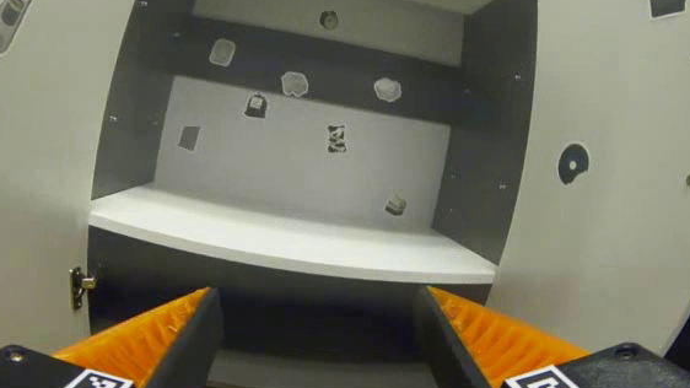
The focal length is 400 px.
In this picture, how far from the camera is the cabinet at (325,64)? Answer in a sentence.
The cabinet at (325,64) is at a depth of 60.8 cm.
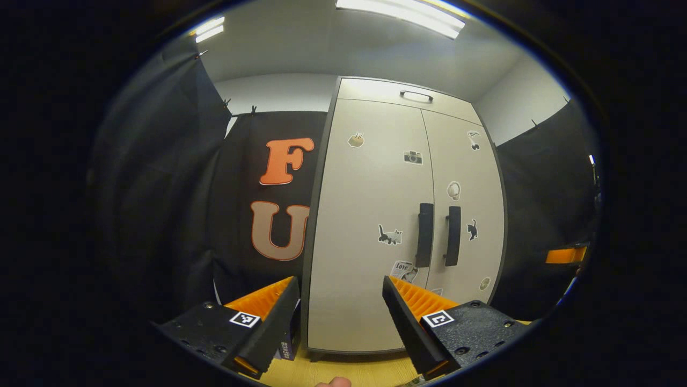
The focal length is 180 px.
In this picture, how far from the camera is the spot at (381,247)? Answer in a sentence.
The spot at (381,247) is at a depth of 31.7 cm.
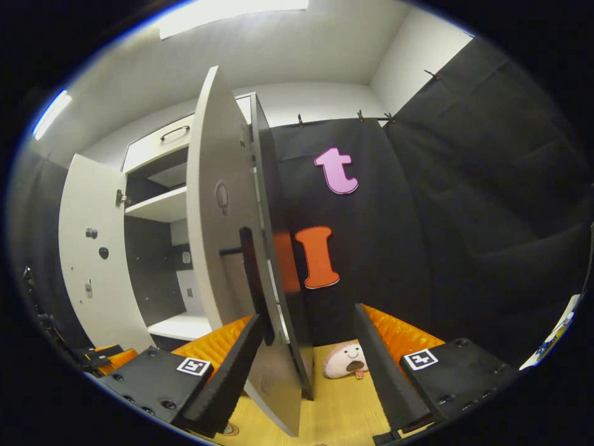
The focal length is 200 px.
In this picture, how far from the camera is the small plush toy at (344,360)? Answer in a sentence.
The small plush toy at (344,360) is at a depth of 50.2 cm.
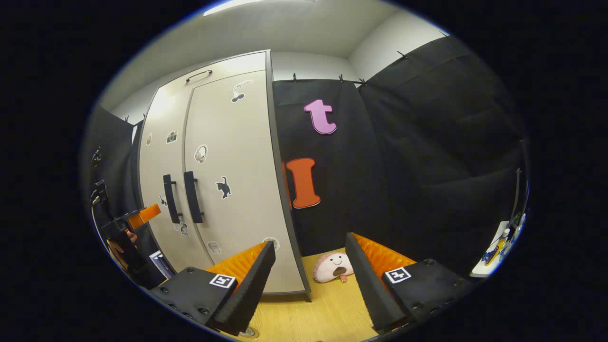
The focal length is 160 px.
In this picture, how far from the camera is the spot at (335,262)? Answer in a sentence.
The spot at (335,262) is at a depth of 55.5 cm.
